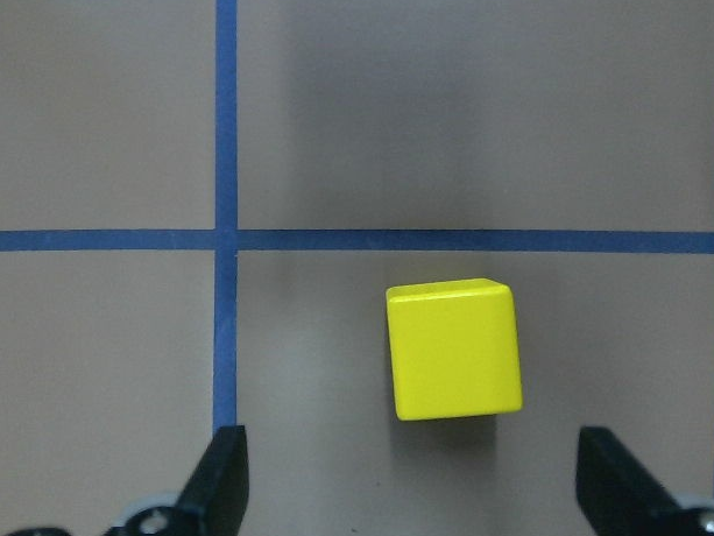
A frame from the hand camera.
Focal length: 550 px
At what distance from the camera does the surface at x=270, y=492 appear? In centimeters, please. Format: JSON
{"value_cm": 27.4}

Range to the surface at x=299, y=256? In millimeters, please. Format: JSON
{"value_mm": 265}

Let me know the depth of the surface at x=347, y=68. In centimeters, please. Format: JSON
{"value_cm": 25.8}

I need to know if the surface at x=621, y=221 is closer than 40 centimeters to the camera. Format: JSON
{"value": true}

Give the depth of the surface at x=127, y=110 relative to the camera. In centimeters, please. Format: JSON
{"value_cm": 26.4}

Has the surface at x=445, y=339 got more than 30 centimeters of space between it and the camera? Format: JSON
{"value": false}

